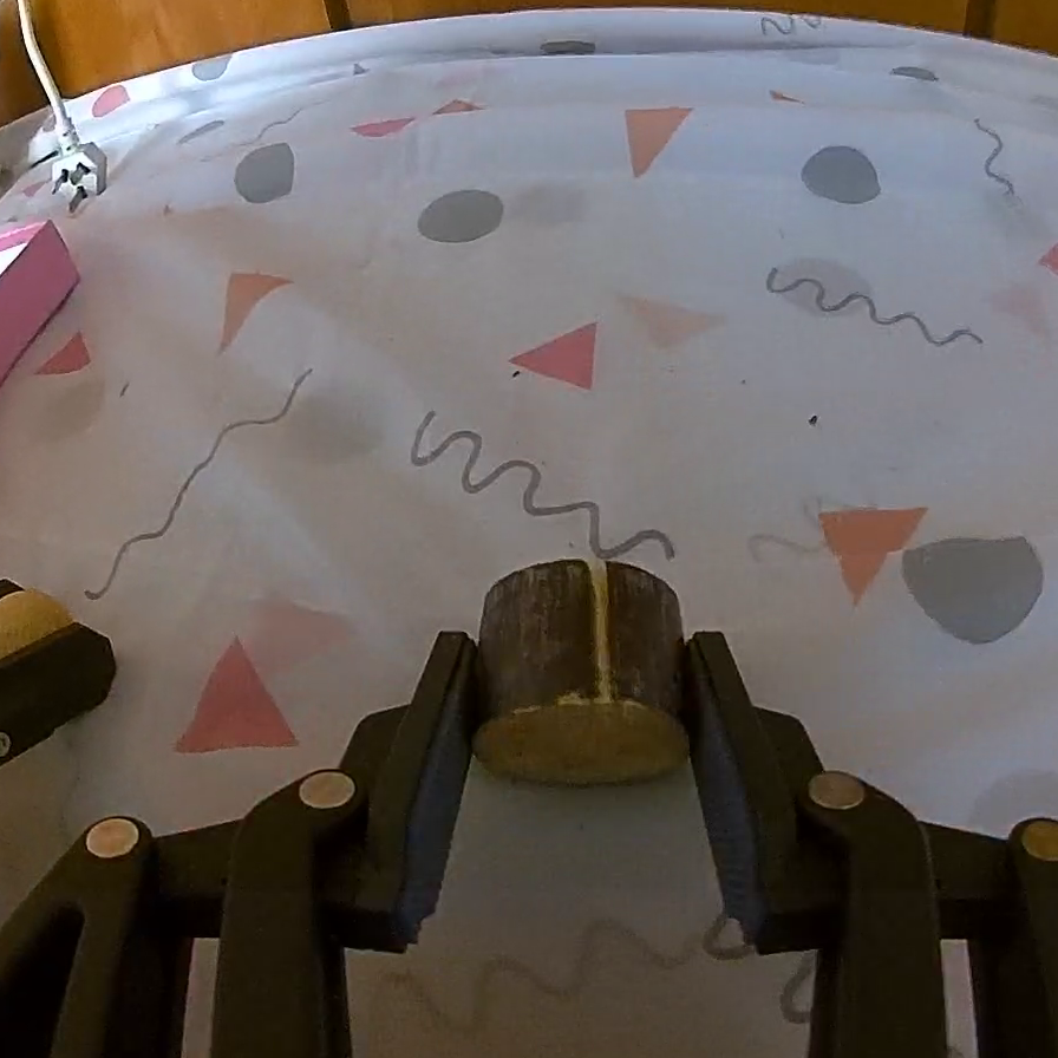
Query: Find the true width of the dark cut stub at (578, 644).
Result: 2.9 centimetres
